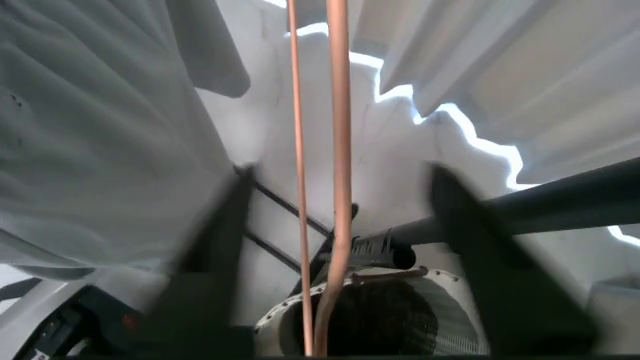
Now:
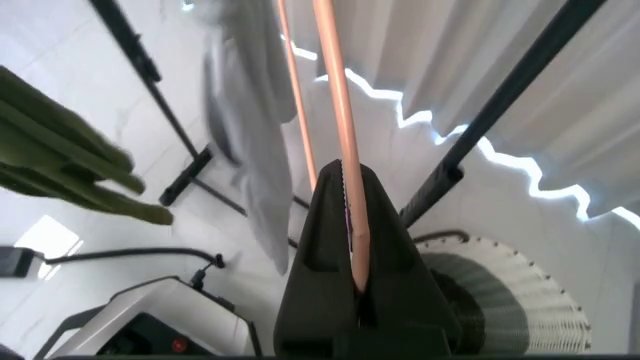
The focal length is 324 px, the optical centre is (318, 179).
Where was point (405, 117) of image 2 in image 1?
[383, 90]
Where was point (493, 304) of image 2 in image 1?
[449, 319]
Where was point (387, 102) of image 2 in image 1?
[365, 70]
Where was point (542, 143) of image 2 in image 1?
[532, 134]
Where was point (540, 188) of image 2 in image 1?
[518, 181]
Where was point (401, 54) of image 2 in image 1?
[385, 16]
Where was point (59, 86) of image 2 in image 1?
out of view
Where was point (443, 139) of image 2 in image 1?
[423, 119]
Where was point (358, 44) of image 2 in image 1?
out of view
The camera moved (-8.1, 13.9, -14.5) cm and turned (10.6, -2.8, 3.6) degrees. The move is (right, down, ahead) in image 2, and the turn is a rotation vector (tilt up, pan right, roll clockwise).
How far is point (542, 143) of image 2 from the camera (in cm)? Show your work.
Match in image 1: (532, 134)
Lens distortion: small
With the camera's turn undone = (532, 134) rotated by (-10.6, 2.8, -3.6) degrees = (551, 180)
Shift in y = 180 - 143 = 37 px
Pixels from centre = 180 - 179 = 1 px
Depth = (focal length * move down - pixels from centre * move ahead) / shift = (324 * 13.9 - 1 * (-14.5)) / 37 = (4503.6 - (-14.5)) / 37 = 4518.1 / 37 = 122.1 cm
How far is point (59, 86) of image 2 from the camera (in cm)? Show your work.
Match in image 1: out of view, so can't triangulate
Estimated depth ~ 137.1 cm
